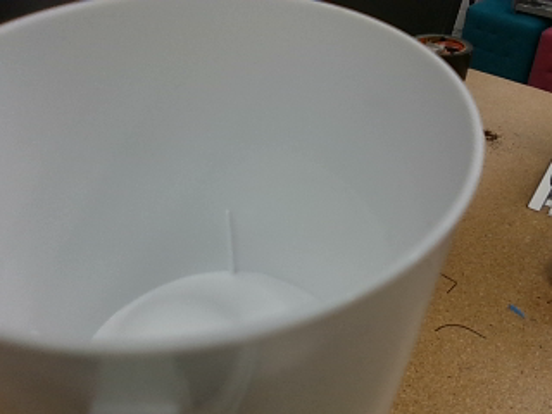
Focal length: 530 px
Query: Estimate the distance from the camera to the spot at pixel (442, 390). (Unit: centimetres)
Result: About 39.2 cm from the camera.
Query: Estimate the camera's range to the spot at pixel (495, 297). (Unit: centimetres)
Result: Estimated at 46.8 cm.
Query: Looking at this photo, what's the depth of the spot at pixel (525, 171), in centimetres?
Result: Looks like 63.3 cm.
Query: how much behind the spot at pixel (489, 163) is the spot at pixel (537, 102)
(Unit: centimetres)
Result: Close to 14.1 cm.
